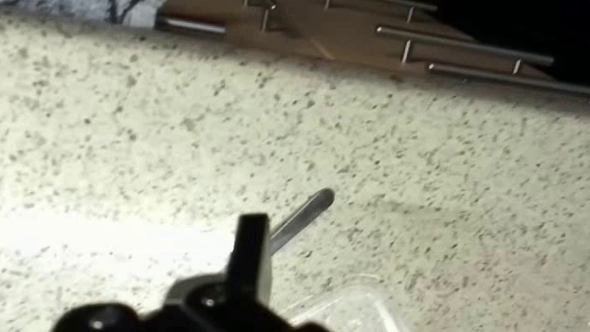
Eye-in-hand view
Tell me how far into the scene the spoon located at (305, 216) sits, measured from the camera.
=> Its depth is about 0.418m.
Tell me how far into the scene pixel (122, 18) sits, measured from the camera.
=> Its depth is about 0.410m.
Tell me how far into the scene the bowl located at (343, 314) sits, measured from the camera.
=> Its depth is about 0.462m.
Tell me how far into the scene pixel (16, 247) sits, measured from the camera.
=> Its depth is about 0.386m.
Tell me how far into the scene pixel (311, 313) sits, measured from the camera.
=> Its depth is about 0.455m.
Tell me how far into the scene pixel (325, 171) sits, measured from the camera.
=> Its depth is about 0.410m.
